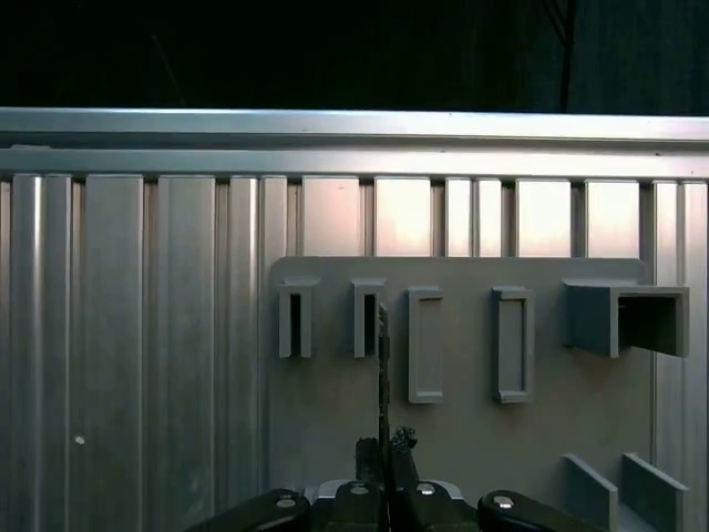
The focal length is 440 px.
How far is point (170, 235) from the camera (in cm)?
23.9
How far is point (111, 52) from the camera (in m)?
1.038
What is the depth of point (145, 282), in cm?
23.8
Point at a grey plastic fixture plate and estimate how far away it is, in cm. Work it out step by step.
Location: (587, 410)
Opposite edges: (267, 379), (649, 381)
Size in pixels = sqrt((649 - 267)**2 + (381 - 379)**2) = 382 px
Actual size ~ 21.0 cm
Depth = focal length * actual size / size in pixels = 440 * 21.0 / 382 = 24.2 cm
